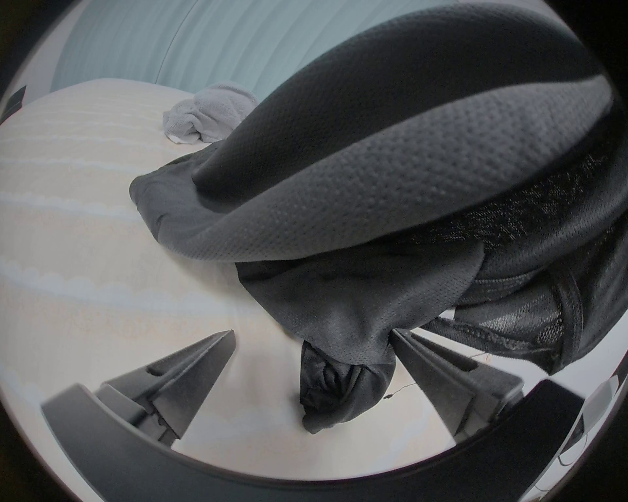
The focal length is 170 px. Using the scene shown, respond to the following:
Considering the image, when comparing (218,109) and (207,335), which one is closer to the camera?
(207,335)

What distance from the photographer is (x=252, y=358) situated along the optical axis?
9.4 cm

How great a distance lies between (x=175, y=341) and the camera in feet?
0.243

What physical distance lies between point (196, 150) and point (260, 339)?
0.997 ft

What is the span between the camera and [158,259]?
0.097m

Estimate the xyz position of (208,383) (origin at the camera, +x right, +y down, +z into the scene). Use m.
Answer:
(-0.049, 0.063, 0.059)

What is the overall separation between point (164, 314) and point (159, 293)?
0.049 feet

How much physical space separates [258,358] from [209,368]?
1.55 inches

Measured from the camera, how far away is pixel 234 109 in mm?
266

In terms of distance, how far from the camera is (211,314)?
9.8 cm

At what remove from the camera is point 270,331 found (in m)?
0.114

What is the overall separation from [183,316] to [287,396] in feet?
0.273

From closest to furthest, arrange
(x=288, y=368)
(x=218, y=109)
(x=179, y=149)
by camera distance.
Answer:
1. (x=288, y=368)
2. (x=179, y=149)
3. (x=218, y=109)

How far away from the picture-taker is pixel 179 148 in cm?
20.0

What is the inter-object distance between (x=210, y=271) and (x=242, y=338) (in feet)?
0.184

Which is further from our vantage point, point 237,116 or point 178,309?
point 237,116

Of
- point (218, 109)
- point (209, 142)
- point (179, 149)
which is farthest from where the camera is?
point (209, 142)

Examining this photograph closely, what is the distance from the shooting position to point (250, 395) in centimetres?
7.7

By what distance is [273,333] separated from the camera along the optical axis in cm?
11.4

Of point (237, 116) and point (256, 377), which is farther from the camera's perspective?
point (237, 116)

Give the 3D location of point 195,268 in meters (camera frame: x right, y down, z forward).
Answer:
(-0.089, 0.013, 0.112)

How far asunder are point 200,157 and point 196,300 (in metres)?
0.191

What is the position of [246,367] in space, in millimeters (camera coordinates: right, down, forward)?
(-41, 72, 88)
